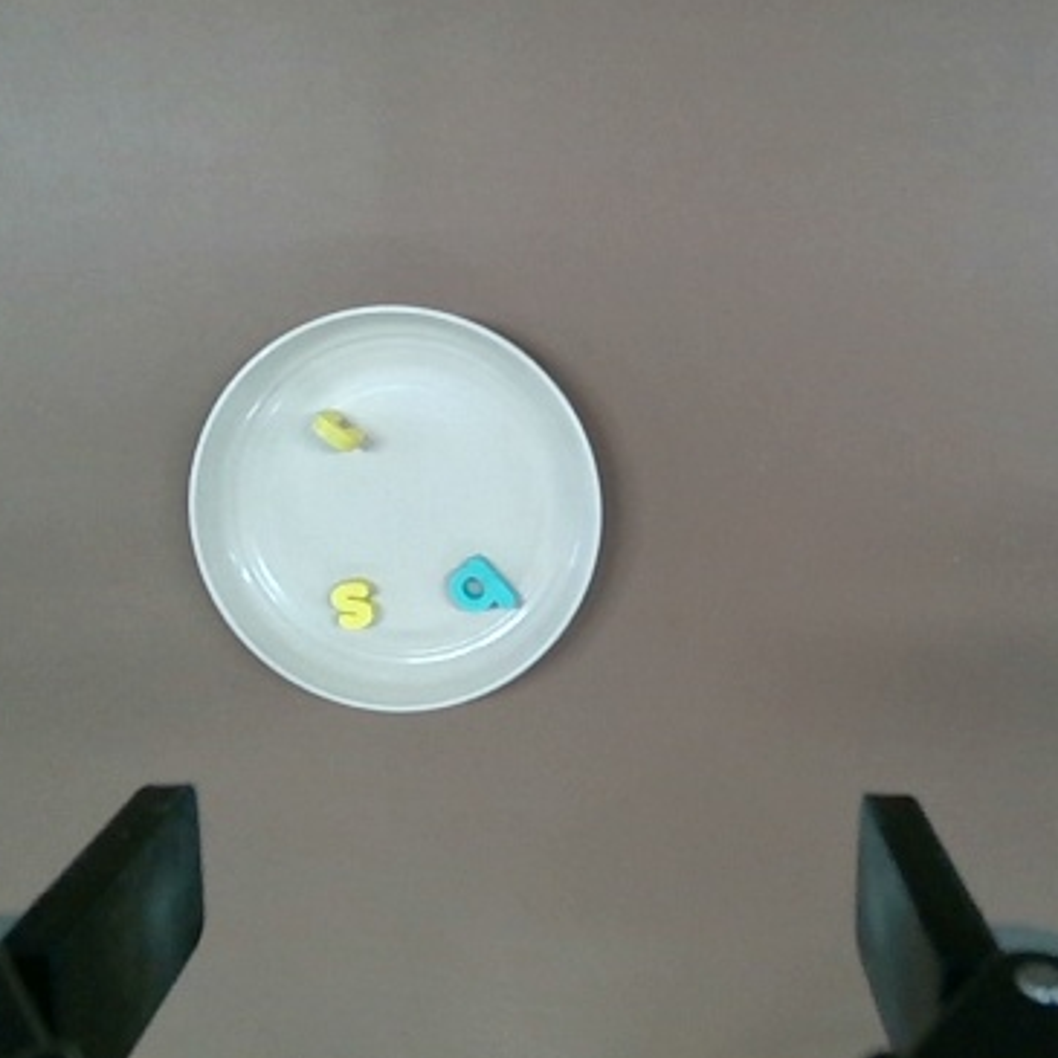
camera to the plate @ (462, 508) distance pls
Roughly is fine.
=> It's 56 cm away.
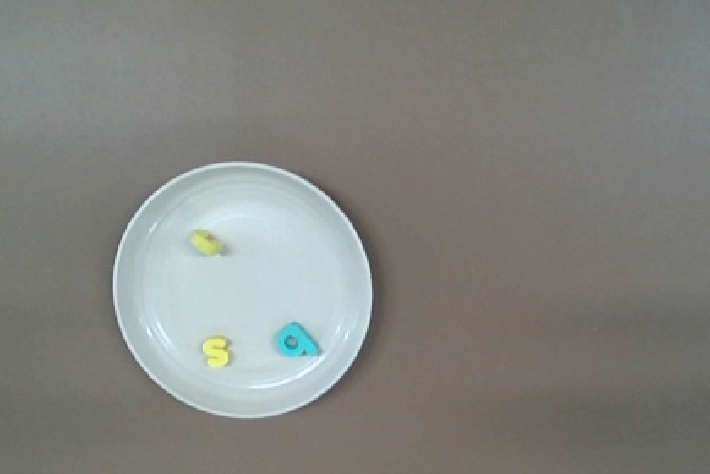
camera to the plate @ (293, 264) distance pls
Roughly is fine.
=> It's 51 cm away.
